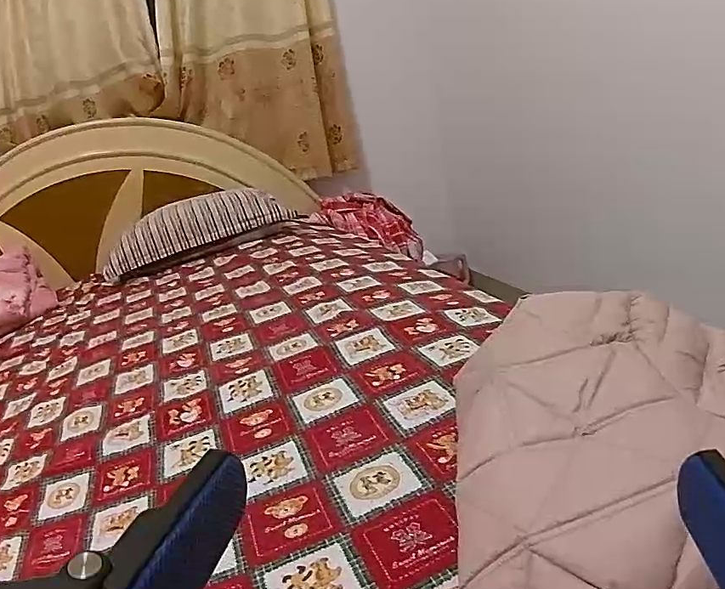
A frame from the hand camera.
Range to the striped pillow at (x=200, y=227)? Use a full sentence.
Relative to the camera, the striped pillow at (x=200, y=227) sits at a depth of 161 centimeters.
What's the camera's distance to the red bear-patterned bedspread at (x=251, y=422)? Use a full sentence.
The image puts the red bear-patterned bedspread at (x=251, y=422) at a depth of 68 centimeters.
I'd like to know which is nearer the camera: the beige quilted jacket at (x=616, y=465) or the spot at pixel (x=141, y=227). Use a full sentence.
From the camera's viewpoint, the closer of the beige quilted jacket at (x=616, y=465) and the spot at pixel (x=141, y=227) is the beige quilted jacket at (x=616, y=465).
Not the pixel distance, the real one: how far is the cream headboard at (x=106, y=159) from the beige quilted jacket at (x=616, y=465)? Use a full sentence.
From the cream headboard at (x=106, y=159) to the beige quilted jacket at (x=616, y=465) it is 192 centimeters.
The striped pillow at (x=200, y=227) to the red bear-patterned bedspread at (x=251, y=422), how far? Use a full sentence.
The real-world distance between the striped pillow at (x=200, y=227) and the red bear-patterned bedspread at (x=251, y=422) is approximately 107 centimeters.
